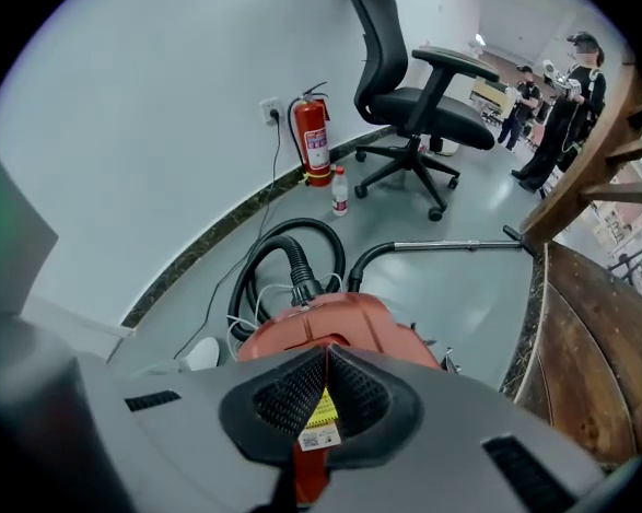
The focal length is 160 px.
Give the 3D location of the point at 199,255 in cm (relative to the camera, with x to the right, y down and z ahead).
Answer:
(-60.8, -1.0, 72.8)

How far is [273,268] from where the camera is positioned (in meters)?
0.674

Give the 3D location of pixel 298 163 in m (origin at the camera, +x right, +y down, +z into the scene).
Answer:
(-0.130, -0.516, 0.850)

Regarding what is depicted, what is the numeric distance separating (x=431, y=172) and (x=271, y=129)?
101.2cm

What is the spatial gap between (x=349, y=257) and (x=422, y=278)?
0.307 metres

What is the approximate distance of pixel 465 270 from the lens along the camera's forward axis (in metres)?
0.574

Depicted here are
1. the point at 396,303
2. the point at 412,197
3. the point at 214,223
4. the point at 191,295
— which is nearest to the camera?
the point at 396,303

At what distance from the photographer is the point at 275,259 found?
2.279 feet

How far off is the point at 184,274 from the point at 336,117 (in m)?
1.181

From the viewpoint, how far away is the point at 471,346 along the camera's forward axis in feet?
1.375

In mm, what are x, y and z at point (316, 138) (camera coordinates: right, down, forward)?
(-24, -542, 670)

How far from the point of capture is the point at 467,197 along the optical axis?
0.793 metres

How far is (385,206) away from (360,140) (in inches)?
24.84

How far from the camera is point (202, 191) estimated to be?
0.604 m

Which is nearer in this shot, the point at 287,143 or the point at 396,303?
the point at 396,303

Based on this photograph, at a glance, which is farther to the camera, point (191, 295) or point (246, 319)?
point (191, 295)

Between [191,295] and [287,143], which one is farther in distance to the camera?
[287,143]

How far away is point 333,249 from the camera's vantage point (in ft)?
2.280

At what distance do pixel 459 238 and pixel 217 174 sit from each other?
1.143 m

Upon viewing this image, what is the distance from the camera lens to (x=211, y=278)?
2.204ft

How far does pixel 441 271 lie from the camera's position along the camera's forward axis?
0.587 metres

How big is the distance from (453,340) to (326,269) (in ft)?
1.796

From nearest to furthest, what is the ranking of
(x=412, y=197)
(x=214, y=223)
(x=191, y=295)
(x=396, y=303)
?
(x=396, y=303), (x=191, y=295), (x=214, y=223), (x=412, y=197)
